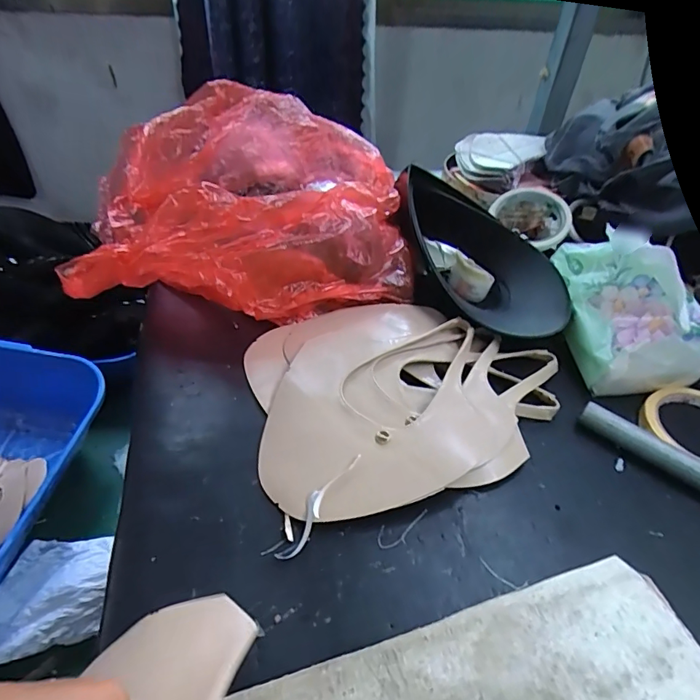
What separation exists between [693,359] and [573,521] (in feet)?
0.59

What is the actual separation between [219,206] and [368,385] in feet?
0.68

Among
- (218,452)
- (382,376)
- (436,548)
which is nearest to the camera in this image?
(436,548)

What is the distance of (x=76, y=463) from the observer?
1.07 metres

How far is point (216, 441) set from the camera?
34.9cm

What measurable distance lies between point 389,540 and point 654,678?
5.89 inches

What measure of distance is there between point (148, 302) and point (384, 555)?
0.35 metres

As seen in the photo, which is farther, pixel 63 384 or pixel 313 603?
pixel 63 384

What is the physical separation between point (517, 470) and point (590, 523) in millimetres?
57

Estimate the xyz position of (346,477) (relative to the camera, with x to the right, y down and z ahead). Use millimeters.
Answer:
(-2, 86, 312)

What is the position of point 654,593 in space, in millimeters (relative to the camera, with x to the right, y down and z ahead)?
(171, 137, 261)

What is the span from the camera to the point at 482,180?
0.60m

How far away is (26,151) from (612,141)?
70.62 inches

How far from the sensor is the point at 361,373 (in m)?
0.38

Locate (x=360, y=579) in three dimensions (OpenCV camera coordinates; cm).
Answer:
(0.6, 14.0, 28.2)

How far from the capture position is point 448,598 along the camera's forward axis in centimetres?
27.9

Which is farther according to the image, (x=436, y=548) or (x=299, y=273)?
(x=299, y=273)

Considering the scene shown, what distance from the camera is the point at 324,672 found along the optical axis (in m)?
0.22

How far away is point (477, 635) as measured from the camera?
240 millimetres

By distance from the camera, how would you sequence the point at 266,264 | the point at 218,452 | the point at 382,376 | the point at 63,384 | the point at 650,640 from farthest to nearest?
1. the point at 63,384
2. the point at 266,264
3. the point at 382,376
4. the point at 218,452
5. the point at 650,640

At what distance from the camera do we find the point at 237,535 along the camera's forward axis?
29.8 cm

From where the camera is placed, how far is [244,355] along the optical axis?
1.362 feet

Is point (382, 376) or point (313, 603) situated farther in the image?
point (382, 376)
